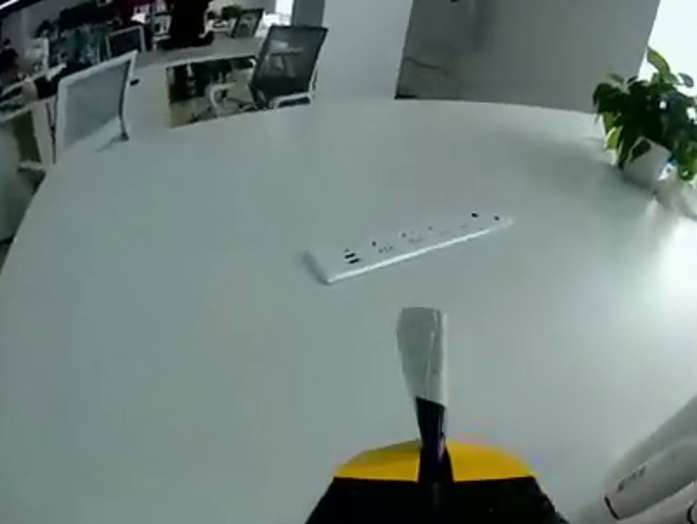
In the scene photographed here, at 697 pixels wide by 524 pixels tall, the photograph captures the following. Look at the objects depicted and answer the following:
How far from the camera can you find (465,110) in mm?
965

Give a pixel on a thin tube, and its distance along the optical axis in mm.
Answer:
(422, 363), 100 mm

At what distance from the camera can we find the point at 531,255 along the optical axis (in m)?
0.422

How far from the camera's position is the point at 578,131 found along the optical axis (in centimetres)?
103.7

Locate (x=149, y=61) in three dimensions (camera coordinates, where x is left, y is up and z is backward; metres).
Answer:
(1.292, 1.210, -1.774)

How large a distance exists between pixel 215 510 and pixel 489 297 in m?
0.322

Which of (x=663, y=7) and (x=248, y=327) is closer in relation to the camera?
(x=248, y=327)

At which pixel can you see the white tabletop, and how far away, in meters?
(174, 346), 0.299 meters

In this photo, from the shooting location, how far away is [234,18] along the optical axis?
295.2 cm

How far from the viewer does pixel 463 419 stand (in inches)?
10.00

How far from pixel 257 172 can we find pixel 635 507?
23.68 inches

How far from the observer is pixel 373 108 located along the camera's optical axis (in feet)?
2.861

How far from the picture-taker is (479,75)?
8.887ft

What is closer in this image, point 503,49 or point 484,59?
point 503,49

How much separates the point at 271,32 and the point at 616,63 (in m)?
2.190

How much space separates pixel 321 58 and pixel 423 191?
235.7 centimetres

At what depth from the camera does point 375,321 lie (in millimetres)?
330

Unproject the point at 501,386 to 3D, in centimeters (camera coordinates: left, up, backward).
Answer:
(-12.6, -10.5, -27.7)

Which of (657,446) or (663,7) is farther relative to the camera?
(663,7)
